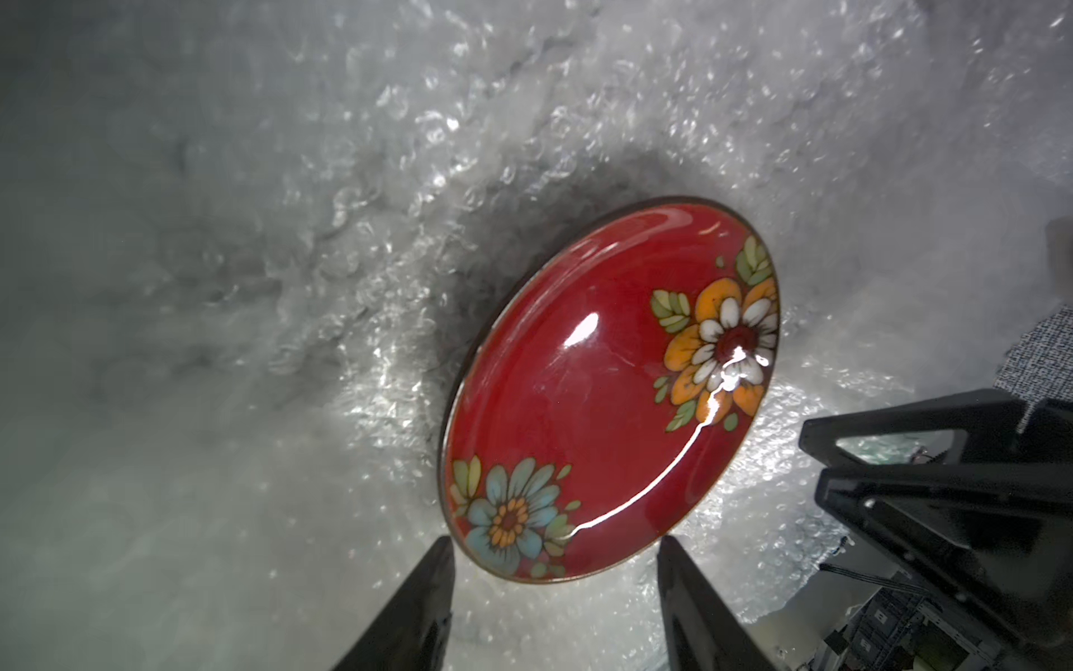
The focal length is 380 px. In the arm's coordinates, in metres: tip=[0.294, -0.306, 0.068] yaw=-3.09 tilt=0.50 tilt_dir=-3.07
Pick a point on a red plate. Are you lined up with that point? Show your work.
Red plate: at (616, 378)
Going straight down, the gripper lands at: (488, 448)
Gap right in the picture ≈ 0.055 m
Gap up in the picture ≈ 0.008 m
Picture right, in the arm's axes = (cos(yaw), sin(yaw)) = (cos(-3.09), sin(-3.09)) = (-0.999, -0.052)
Picture up, in the arm's axes = (-sin(yaw), cos(yaw)) = (0.052, -0.999)
Move = gap right × picture right + gap up × picture up = 0.055 × (-0.999, -0.052) + 0.008 × (0.052, -0.999) = (-0.055, -0.011) m
Target = tip + move = (0.294, -0.306) + (-0.055, -0.011) = (0.239, -0.317) m
Distance to move = √((-0.055)² + (-0.011)²) = 0.056 m
Lined up (within 0.02 m)? 0.056 ≥ 0.02, so no
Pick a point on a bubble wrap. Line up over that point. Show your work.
Bubble wrap: at (288, 180)
Going straight down, the gripper lands at: (488, 448)
Gap right in the picture ≈ -0.038 m
Gap up in the picture ≈ 0.080 m
Picture right, in the arm's axes = (cos(yaw), sin(yaw)) = (cos(-3.09), sin(-3.09)) = (-0.999, -0.052)
Picture up, in the arm's axes = (-sin(yaw), cos(yaw)) = (0.052, -0.999)
Move = gap right × picture right + gap up × picture up = -0.038 × (-0.999, -0.052) + 0.080 × (0.052, -0.999) = (0.042, -0.078) m
Target = tip + move = (0.294, -0.306) + (0.042, -0.078) = (0.336, -0.384) m
Distance to move = √(0.042² + (-0.078)²) = 0.089 m
Lined up to begin with (within 0.02 m)? 0.089 ≥ 0.02, so no
